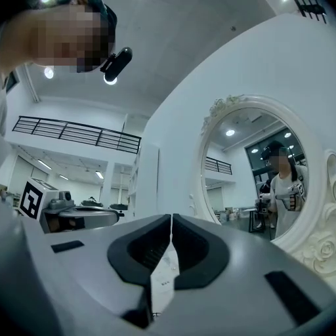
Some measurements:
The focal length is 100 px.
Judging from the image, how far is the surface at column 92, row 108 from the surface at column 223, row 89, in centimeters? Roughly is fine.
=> 551 centimeters
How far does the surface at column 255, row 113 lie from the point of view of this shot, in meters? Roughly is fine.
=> 0.29 meters
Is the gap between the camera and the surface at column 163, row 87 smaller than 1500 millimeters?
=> no
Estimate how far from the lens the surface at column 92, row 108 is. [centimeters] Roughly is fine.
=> 363 centimeters
